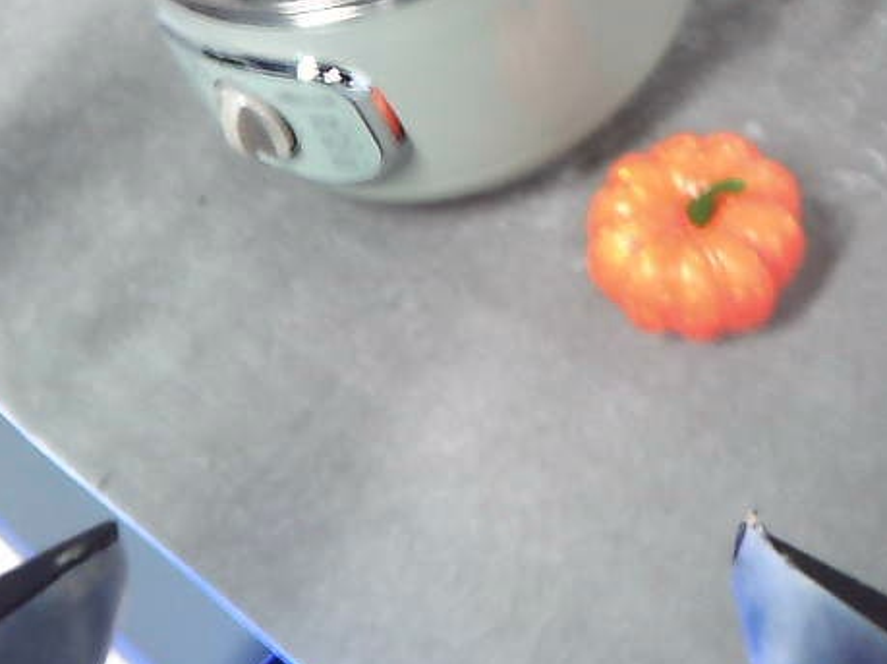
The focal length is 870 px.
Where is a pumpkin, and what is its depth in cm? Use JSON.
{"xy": [698, 236], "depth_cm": 32.8}
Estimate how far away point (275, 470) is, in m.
0.402
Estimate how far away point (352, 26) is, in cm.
30.5
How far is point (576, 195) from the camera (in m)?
0.411
